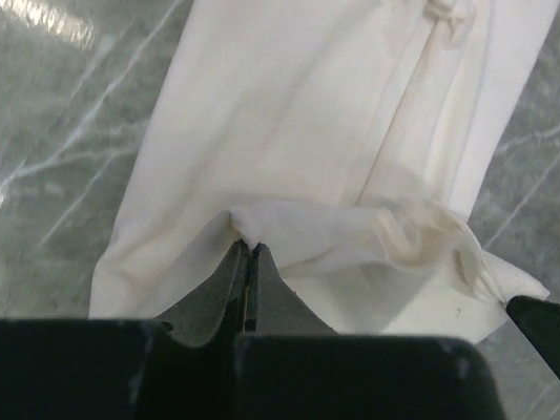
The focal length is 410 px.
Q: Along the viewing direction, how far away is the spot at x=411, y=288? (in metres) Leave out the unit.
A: 0.253
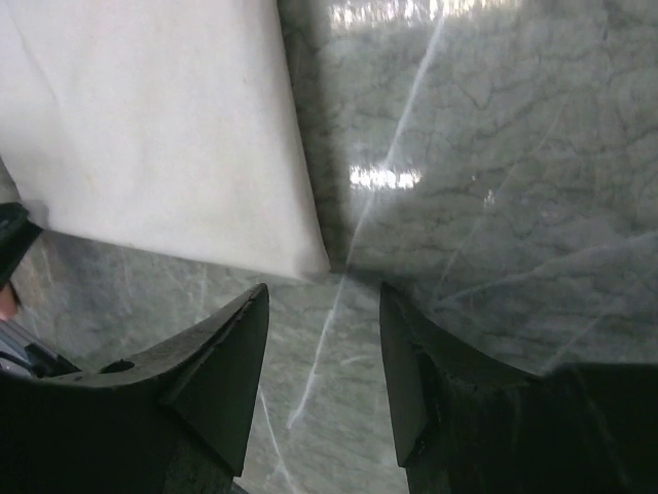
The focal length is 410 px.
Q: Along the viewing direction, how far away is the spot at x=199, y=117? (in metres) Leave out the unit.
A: 0.146
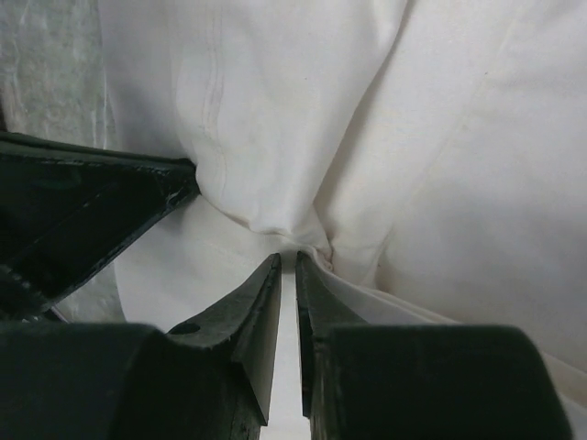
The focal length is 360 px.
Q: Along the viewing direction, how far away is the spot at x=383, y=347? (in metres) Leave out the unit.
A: 0.033
